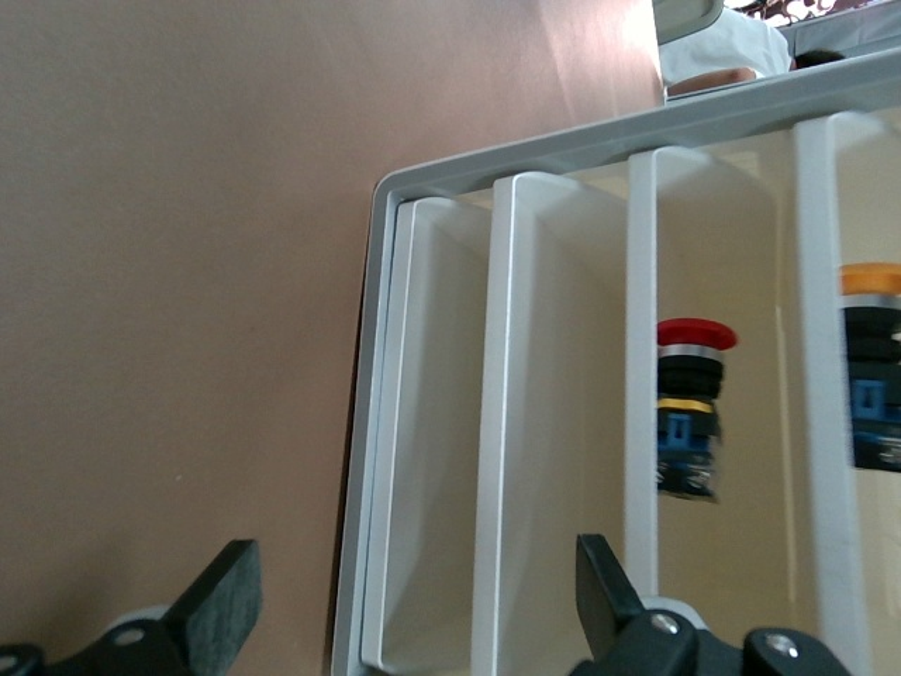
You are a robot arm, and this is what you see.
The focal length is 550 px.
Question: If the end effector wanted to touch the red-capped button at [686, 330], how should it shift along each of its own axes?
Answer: Right 11.4 centimeters; up 6.1 centimeters; forward 8.5 centimeters.

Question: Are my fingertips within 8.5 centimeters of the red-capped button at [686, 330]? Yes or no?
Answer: No.

